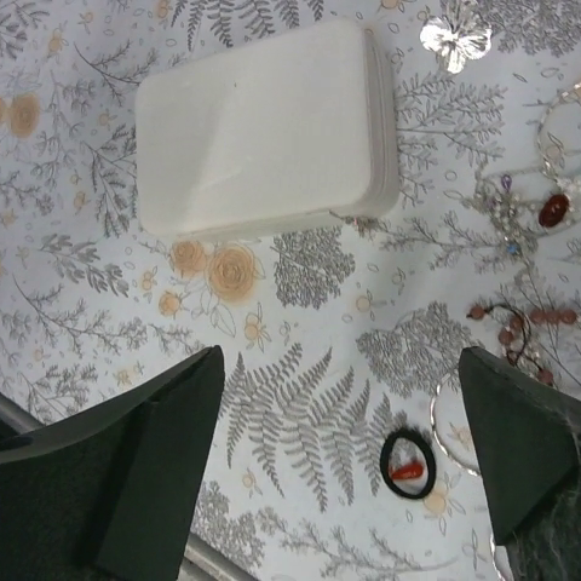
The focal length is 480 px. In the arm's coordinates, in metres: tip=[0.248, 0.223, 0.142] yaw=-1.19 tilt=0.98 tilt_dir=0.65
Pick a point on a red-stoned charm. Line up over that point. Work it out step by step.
Red-stoned charm: at (548, 213)
Where the gripper would land: (433, 340)
Gap right in the image ≈ 0.064 m
Gap up in the image ≈ 0.067 m
Image right, in the arm's axes = (cos(yaw), sin(yaw)) = (cos(-1.19), sin(-1.19)) = (0.372, -0.928)
Image up, in the arm's axes = (-sin(yaw), cos(yaw)) = (0.928, 0.372)
Move = gap right × image right + gap up × image up = 0.064 × (0.372, -0.928) + 0.067 × (0.928, 0.372) = (0.086, -0.034) m
Target = tip + move = (0.248, 0.223) + (0.086, -0.034) = (0.334, 0.189) m
Distance to move = √(0.086² + (-0.034)²) = 0.092 m
Already lined up (within 0.02 m)? 0.092 ≥ 0.02, so no
